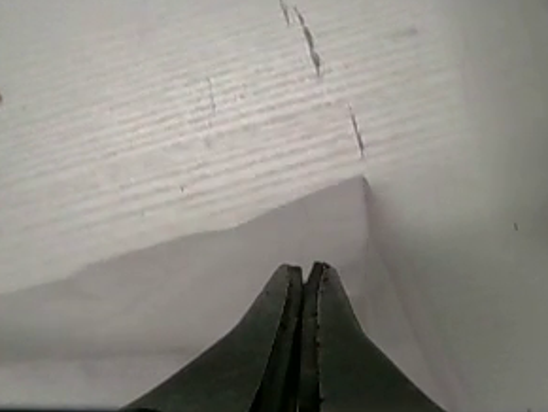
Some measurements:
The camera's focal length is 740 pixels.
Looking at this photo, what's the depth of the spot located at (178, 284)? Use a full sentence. Relative to the camera, the spot located at (178, 284) sits at a depth of 26.1 centimeters.
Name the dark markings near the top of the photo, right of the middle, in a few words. Thin, dark, broken cracks or scratches
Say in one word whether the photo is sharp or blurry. Blurry
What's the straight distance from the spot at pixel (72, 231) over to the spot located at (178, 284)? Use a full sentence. A string stretched from the spot at pixel (72, 231) to the spot located at (178, 284) would measure 4.1 centimeters.
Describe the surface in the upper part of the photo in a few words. A worn, whitish surface with faint ridges
